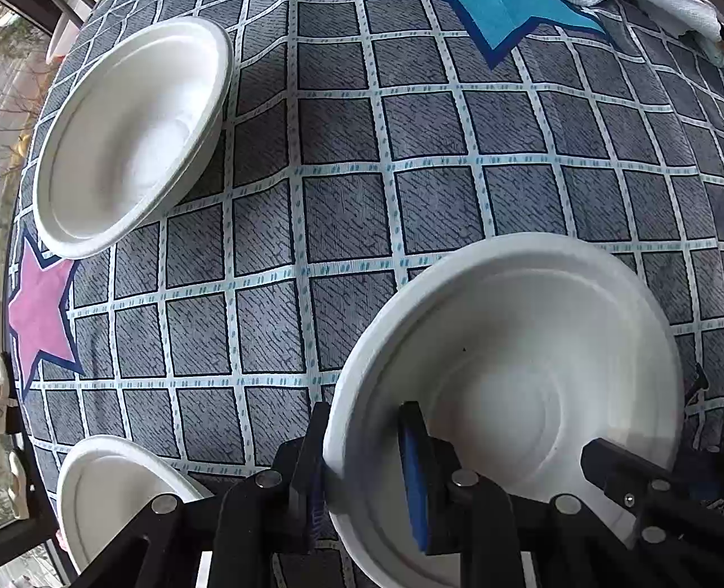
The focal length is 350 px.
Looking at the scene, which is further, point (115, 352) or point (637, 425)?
point (115, 352)

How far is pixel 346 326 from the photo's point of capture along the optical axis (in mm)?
136

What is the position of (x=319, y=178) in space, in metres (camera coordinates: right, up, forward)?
(-0.018, 0.049, 0.141)

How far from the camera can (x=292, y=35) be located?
14.6 centimetres

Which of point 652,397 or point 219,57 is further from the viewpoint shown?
point 219,57

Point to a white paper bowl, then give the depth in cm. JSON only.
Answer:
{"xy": [508, 358], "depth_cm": 12.5}

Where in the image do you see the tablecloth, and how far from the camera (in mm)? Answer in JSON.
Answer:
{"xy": [429, 166], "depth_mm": 140}

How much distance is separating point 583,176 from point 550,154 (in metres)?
0.02

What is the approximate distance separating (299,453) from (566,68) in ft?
0.71

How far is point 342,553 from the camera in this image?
0.13 meters

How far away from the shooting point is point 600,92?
13.3 centimetres

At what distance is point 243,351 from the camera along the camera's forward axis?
0.14m

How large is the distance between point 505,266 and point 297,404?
94 mm

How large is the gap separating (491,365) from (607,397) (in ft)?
0.17

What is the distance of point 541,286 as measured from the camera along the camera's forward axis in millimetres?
101

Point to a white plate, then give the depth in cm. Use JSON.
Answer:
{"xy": [109, 488], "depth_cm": 12.0}

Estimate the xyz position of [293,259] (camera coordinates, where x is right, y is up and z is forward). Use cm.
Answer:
(-2.7, 1.4, 13.6)

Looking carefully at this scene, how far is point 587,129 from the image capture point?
0.436 feet

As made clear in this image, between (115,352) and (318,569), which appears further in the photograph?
(115,352)

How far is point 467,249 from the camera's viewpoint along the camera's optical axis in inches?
3.61
